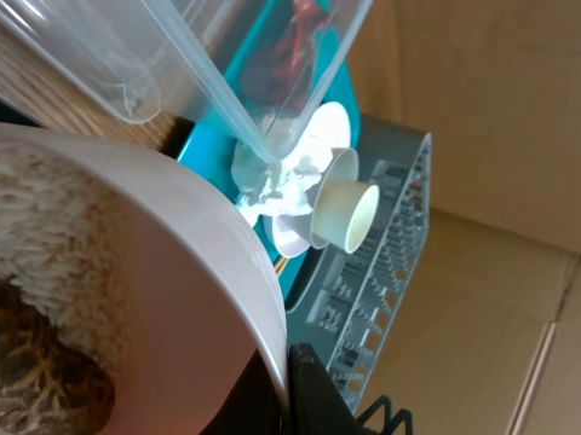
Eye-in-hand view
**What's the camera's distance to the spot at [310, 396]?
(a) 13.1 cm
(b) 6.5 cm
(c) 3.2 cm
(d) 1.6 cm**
(b)

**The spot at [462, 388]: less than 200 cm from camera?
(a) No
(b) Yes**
(b)

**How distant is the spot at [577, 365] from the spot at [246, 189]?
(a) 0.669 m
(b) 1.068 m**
(b)

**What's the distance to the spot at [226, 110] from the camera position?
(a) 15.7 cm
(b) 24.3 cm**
(a)

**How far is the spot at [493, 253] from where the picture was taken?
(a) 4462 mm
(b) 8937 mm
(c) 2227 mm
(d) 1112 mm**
(d)

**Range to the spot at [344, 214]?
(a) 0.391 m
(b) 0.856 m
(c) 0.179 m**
(a)

